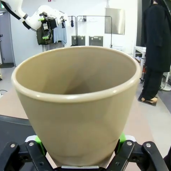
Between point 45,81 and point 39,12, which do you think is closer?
point 45,81

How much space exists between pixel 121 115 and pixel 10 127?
38.2 cm

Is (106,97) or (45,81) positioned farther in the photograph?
(45,81)

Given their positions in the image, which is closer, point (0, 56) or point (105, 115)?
point (105, 115)

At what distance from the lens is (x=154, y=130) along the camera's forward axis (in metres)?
1.416

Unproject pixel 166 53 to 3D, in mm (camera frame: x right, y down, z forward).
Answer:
(1129, -446, 1529)

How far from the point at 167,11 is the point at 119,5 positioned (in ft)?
7.139

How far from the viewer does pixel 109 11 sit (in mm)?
3279

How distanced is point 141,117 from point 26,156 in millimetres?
389

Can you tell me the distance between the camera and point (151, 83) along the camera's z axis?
1.883 m

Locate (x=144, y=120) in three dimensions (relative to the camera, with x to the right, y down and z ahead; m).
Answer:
(0.190, 0.110, 0.378)

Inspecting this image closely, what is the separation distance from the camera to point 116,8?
3.231 metres

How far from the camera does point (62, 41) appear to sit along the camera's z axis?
3.609 metres

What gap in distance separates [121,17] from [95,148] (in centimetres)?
398.2

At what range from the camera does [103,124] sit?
0.209ft

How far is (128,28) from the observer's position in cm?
346.7

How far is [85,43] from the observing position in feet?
12.187
